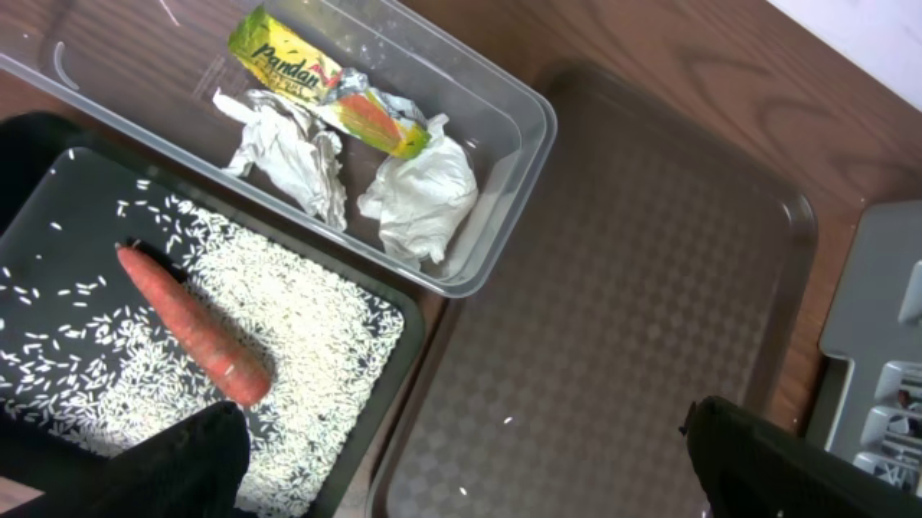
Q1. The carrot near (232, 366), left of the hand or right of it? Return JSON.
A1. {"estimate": "left"}

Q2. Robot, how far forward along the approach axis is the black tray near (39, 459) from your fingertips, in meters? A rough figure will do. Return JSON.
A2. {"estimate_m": 0.12}

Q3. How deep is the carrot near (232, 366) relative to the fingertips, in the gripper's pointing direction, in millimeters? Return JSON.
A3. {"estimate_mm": 162}

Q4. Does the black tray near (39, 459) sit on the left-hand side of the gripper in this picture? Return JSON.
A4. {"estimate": true}

